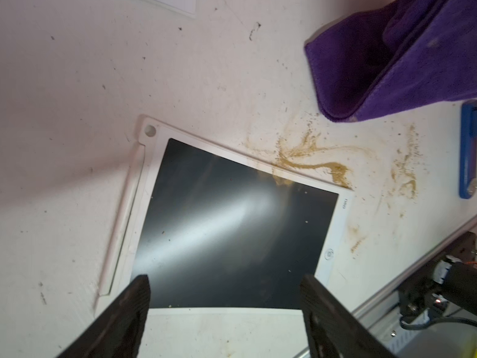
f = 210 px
- the purple cloth at (428, 49) offset above or below gripper aim (wrist camera) (m): up by 0.096
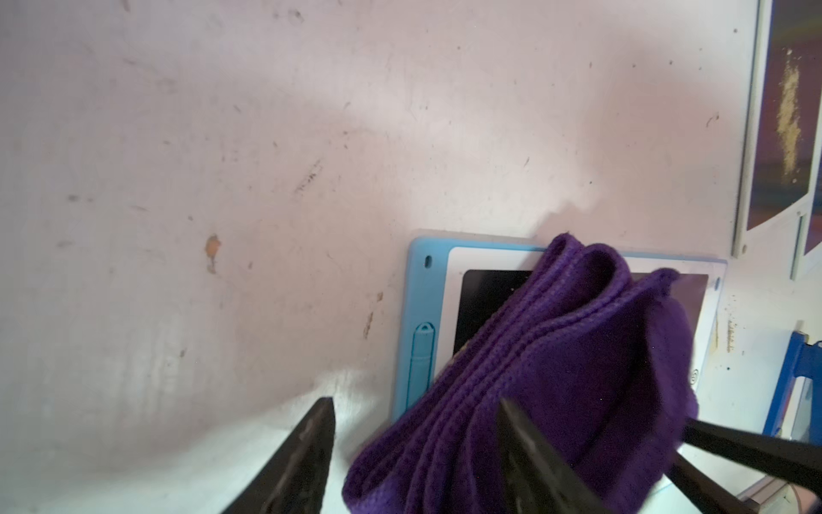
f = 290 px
- the tablet at (463, 277) offset above or below gripper aim (wrist camera) (m): up by 0.023
